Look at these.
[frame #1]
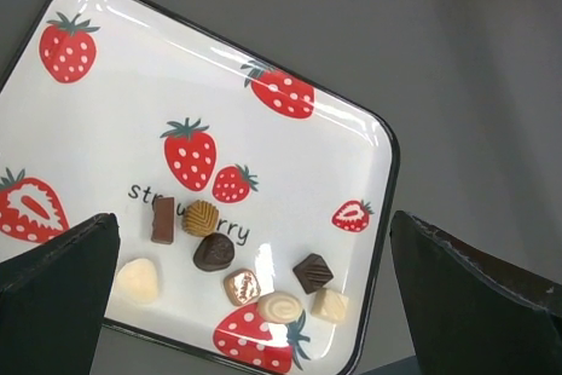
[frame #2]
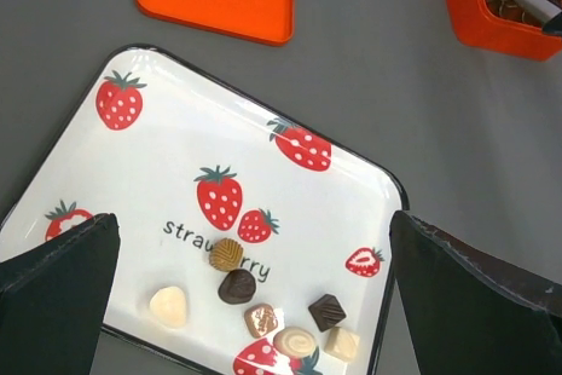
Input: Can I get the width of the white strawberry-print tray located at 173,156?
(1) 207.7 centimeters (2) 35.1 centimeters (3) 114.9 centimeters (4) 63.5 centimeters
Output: 2
